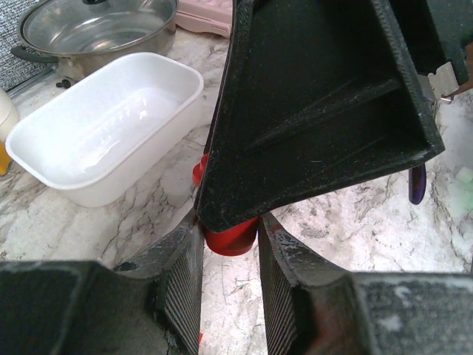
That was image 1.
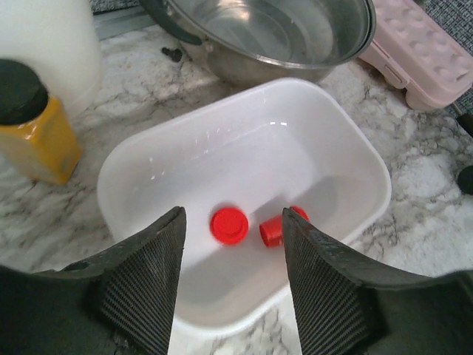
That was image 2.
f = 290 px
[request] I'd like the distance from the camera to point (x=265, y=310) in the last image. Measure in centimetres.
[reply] About 19.9 cm.
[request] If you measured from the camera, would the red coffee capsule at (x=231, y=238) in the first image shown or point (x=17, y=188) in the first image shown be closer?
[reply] The red coffee capsule at (x=231, y=238) in the first image shown.
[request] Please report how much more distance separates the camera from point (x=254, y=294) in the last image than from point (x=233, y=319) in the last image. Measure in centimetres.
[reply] About 4.5 cm.
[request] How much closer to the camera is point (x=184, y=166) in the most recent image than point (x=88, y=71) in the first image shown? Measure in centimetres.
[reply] 17.2 cm.
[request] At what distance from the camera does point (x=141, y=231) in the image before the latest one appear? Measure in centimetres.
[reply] About 33.9 cm.
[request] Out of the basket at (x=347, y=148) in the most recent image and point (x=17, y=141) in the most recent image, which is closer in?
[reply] Point (x=17, y=141) in the most recent image.
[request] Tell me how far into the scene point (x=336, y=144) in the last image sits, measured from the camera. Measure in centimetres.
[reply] About 31.6 cm.
